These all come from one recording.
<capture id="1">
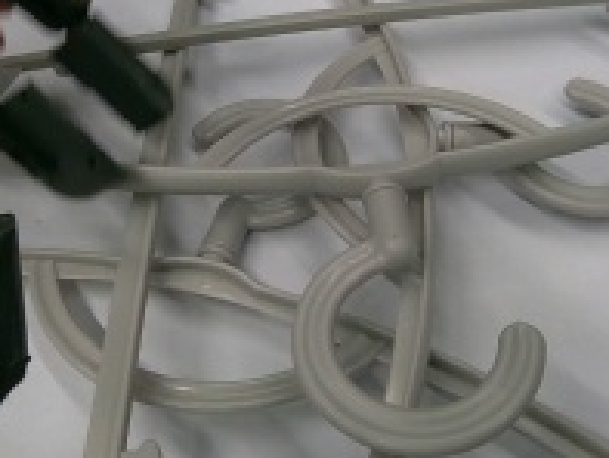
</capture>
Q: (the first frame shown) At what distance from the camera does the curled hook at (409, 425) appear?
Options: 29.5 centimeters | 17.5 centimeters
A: 17.5 centimeters
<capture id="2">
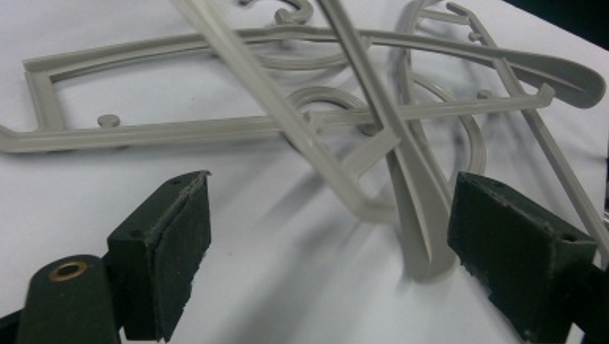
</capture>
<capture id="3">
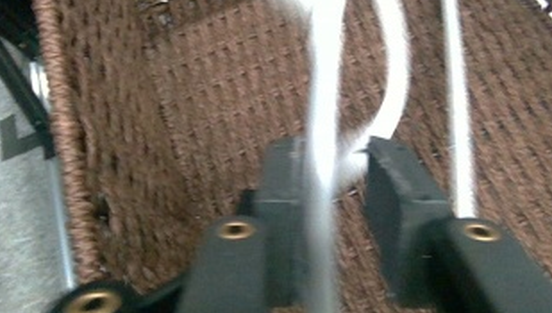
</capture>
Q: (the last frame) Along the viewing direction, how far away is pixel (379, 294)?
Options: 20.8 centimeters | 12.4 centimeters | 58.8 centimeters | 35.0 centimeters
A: 20.8 centimeters
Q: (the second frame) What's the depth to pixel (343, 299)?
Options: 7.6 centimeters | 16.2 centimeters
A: 16.2 centimeters
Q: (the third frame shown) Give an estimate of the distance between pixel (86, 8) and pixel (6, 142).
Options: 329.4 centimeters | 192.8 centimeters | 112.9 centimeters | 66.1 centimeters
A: 112.9 centimeters
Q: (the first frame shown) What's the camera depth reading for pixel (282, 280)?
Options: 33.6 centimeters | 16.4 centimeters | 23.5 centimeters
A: 23.5 centimeters
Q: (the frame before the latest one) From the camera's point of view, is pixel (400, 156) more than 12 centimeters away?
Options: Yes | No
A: Yes
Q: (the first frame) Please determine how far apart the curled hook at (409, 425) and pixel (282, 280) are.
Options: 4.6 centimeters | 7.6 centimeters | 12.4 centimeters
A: 7.6 centimeters
